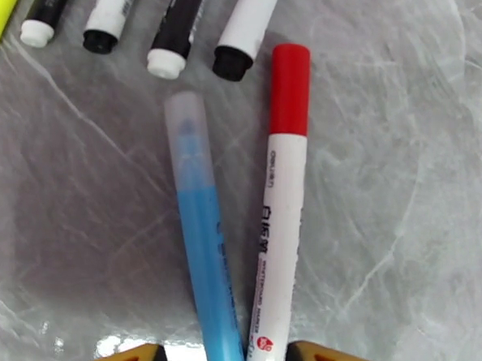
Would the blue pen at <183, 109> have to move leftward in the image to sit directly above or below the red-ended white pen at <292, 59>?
no
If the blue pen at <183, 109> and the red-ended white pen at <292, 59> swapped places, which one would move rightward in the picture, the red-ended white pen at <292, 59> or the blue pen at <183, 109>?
the blue pen
